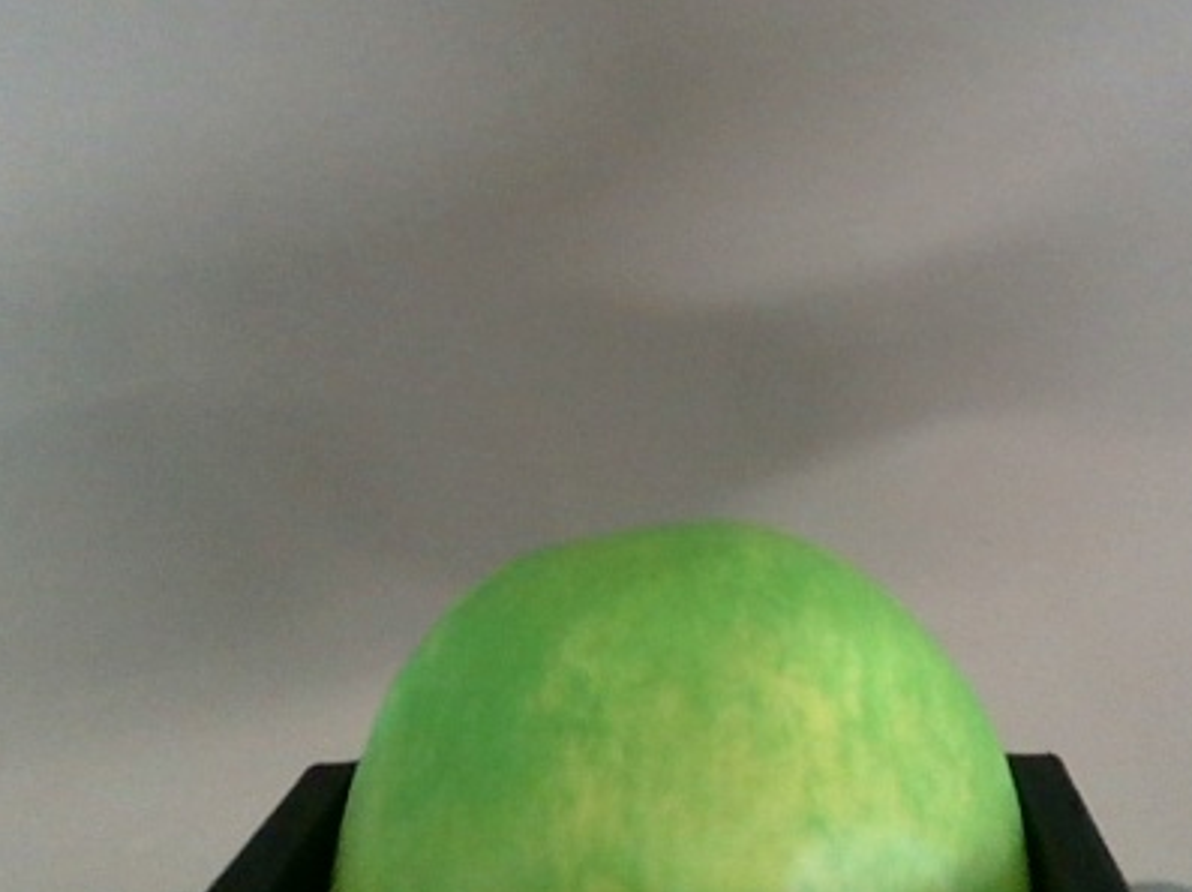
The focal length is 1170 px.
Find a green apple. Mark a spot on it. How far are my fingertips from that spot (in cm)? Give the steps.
Where the fingertips would meet: at (687, 785), depth ~ 16.4 cm
Green apple: at (680, 824), depth ~ 10.9 cm
Ahead = object depth - fingertip depth = 10.9 - 16.4 = -5.5 cm
Right of the fingertips ~ 0.3 cm
Down from the fingertips ~ -1.6 cm
Distance = sqrt(ahead**2 + right**2 + down**2) = sqrt((-5.5)**2 + 0.3**2 + (-1.6)**2) = 5.7 cm
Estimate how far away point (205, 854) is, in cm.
36.3
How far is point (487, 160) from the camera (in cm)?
21.9
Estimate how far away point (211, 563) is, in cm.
28.3
